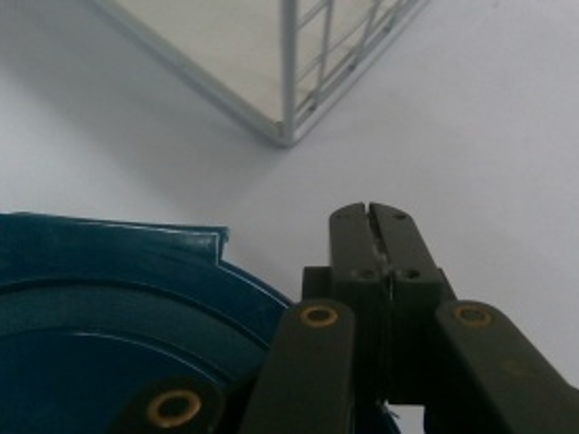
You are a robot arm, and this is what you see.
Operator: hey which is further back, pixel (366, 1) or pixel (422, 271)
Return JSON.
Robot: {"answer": "pixel (366, 1)"}
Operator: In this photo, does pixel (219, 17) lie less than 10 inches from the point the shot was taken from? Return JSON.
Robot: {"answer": true}
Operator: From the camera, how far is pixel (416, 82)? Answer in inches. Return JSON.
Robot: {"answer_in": 7.4}
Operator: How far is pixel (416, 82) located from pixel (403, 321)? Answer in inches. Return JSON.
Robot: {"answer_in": 5.4}
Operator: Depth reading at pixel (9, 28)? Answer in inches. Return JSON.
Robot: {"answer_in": 7.8}
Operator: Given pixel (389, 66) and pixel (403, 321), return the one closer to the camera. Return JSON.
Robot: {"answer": "pixel (403, 321)"}
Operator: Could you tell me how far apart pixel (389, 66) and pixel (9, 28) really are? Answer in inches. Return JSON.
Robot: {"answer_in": 6.2}
